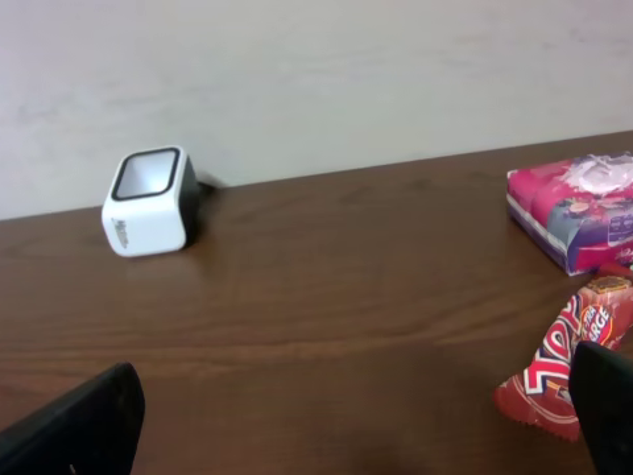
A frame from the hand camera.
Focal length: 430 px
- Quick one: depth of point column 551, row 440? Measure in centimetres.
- ~23.7 centimetres
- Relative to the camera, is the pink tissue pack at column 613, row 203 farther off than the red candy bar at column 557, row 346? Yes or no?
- yes
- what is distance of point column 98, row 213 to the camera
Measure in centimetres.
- ~62.4 centimetres
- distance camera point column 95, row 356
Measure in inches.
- ~14.6 inches
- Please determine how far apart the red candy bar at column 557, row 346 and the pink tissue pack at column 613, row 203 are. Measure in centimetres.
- ~15.2 centimetres
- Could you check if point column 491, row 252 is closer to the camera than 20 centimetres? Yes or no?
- no
